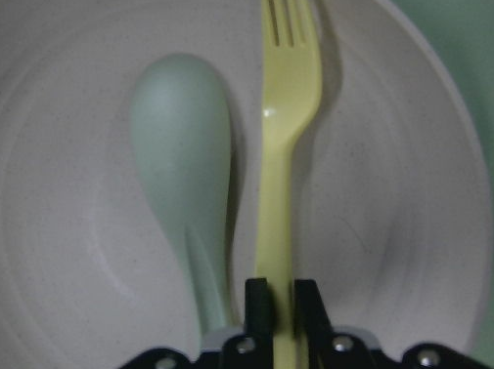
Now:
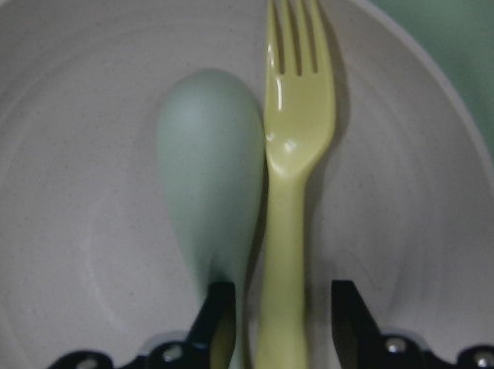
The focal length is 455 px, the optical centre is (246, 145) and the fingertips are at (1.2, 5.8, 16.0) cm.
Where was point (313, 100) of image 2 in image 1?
[302, 70]
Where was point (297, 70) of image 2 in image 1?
[290, 42]
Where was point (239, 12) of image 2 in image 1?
out of view
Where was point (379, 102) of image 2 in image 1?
[368, 73]
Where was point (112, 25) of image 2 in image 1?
[111, 2]
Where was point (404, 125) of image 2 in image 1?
[393, 95]
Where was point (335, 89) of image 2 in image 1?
[321, 59]
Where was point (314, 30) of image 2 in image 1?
[300, 1]
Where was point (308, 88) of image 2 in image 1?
[298, 58]
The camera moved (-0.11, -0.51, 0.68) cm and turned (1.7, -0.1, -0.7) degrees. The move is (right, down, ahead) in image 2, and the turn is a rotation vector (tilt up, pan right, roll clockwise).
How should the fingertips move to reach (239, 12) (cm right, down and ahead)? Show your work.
Match in image 1: out of view, so can't triangulate
Depth by eye ≈ 14.8 cm
Right of the camera = (x - centre x) * depth / focal length = (239 - 246) * 14.8 / 455 = -0.2 cm
Down from the camera = (y - centre y) * depth / focal length = (12 - 145) * 14.8 / 455 = -4.3 cm
From the fingertips = (right, down, depth) - fingertips = (-0.2, -4.3, 14.8) - (1.2, 5.8, 16.0) = (-1.4, -10.1, -1.2) cm
Between the fingers? no
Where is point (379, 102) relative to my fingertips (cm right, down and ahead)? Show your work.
Match in image 1: (368, 73)
Lens distortion: small
Without the rotation = (368, 73) rotated by (-1.7, 0.1, 0.7) degrees = (369, 88)
Shift in y = 88 - 102 = -14 px
Pixels from centre = 88 - 145 = -57 px
Depth = (focal length * move down - pixels from centre * move ahead) / shift = (455 * (-0.51) - (-57) * 0.68) / (-14) = (-232.05 - (-38.76)) / (-14) = -193.29 / (-14) = 13.8 cm
Right of the camera = (x - centre x) * depth / focal length = (379 - 246) * 13.8 / 455 = 4.0 cm
Down from the camera = (y - centre y) * depth / focal length = (102 - 145) * 13.8 / 455 = -1.3 cm
From the fingertips = (right, down, depth) - fingertips = (4.0, -1.3, 13.8) - (1.2, 5.8, 16.0) = (2.8, -7.1, -2.2) cm
Between the fingers? no
